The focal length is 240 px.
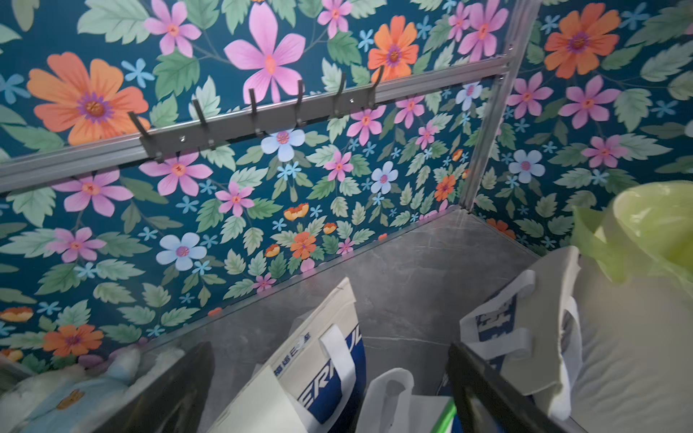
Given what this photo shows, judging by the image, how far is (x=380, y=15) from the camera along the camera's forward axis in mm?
435

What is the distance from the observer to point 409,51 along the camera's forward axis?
495mm

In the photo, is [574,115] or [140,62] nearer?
[140,62]

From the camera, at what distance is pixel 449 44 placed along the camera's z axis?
20.85 inches

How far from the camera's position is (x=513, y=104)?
2.048 ft

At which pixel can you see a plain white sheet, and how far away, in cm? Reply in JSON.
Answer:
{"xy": [254, 401], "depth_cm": 23.2}

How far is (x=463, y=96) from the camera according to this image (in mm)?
626

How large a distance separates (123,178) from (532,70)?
0.862 meters

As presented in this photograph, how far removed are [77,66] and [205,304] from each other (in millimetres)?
455

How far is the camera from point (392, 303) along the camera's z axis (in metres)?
0.576

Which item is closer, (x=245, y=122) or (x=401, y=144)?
(x=245, y=122)

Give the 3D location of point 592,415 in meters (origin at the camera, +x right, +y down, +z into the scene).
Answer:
(0.391, 0.280, 0.366)

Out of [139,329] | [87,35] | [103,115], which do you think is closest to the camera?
[87,35]

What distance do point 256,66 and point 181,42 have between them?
0.100 meters

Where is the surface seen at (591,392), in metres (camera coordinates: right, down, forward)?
(0.374, 0.237, 0.352)

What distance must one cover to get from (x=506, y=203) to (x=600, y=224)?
45.2 cm

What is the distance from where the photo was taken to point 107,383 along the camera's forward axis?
0.426 m

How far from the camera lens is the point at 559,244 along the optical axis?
635 millimetres
